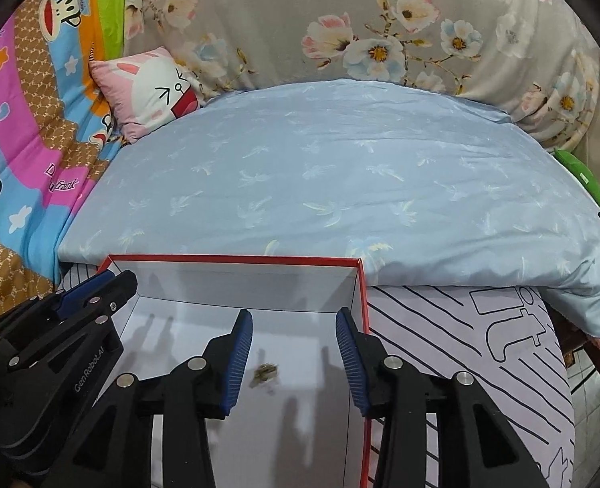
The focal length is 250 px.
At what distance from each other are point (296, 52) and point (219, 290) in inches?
33.71

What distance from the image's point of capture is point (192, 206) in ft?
0.916

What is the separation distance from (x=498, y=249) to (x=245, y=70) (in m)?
0.932

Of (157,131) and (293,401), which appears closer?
(293,401)

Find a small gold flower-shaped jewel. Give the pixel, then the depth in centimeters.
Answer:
(263, 373), 16.7 centimeters

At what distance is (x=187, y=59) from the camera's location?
0.684 m

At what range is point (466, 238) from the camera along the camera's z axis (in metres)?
0.209

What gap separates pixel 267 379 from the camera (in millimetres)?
164

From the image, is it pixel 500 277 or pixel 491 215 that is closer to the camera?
pixel 500 277

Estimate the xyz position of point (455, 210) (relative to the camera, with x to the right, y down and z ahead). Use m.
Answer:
(0.179, -0.041, 0.244)

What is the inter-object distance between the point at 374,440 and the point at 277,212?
0.735 feet

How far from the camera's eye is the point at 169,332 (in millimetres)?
195

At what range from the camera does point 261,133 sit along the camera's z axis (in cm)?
44.4

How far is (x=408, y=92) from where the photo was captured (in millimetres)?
653

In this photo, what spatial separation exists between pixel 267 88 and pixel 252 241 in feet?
2.582

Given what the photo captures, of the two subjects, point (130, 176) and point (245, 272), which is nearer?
point (245, 272)

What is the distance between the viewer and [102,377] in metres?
0.061

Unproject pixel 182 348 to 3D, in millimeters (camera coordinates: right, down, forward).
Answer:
(-101, 90, 183)

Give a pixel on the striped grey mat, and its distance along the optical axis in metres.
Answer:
(472,366), 0.147 metres
